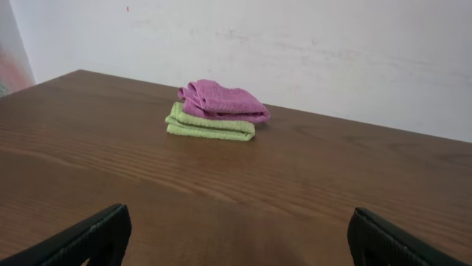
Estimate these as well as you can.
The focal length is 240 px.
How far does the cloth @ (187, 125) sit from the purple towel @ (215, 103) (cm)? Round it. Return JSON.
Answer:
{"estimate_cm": 7}
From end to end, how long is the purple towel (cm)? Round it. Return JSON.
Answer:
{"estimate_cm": 17}
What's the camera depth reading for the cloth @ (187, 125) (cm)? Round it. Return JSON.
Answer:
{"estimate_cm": 44}
